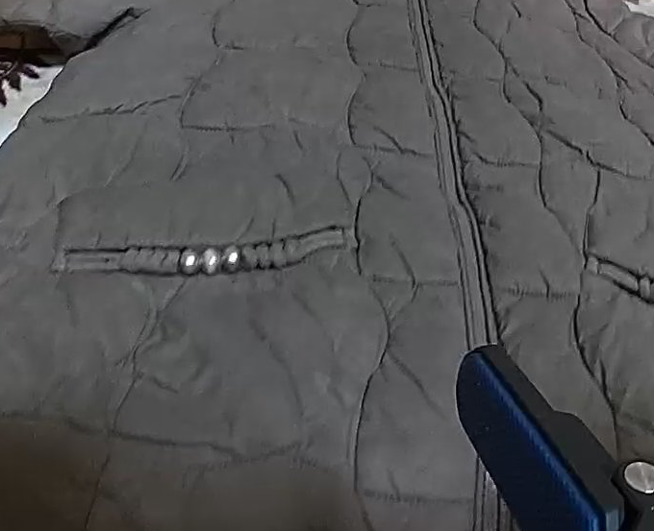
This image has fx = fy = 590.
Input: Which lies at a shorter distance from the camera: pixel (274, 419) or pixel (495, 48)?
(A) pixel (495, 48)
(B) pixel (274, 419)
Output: B
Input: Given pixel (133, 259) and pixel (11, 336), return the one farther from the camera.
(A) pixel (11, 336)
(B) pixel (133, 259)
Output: B
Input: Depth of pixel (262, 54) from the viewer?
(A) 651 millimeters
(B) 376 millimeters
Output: B
